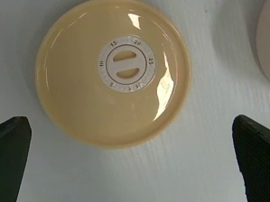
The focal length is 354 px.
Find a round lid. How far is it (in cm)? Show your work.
Position in the image: (113, 73)
Edges: (35, 72), (189, 72)
Size in pixels = 189 - 35 = 154 px
True size ~ 11.4 cm
Depth = focal length * true size / size in pixels = 354 * 11.4 / 154 = 26.2 cm
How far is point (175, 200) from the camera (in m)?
0.30
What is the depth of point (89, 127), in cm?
26.8
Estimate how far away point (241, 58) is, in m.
0.28
